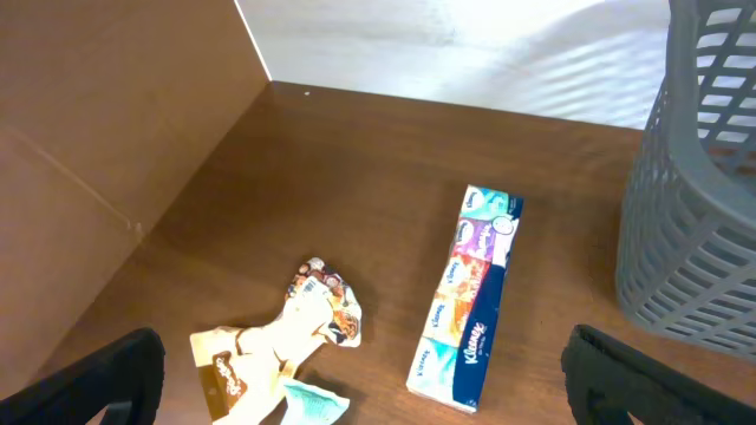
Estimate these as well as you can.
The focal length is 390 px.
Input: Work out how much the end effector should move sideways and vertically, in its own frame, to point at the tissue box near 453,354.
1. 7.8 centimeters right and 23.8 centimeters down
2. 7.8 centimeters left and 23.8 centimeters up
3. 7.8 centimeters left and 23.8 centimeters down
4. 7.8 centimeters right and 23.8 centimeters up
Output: 1
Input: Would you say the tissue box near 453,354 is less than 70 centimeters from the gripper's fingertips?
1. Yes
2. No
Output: 1
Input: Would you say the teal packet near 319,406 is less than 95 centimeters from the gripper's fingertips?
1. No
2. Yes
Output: 2
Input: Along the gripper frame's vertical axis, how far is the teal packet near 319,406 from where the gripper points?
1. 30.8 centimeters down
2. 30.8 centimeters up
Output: 1
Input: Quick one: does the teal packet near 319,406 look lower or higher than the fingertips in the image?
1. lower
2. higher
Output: 1
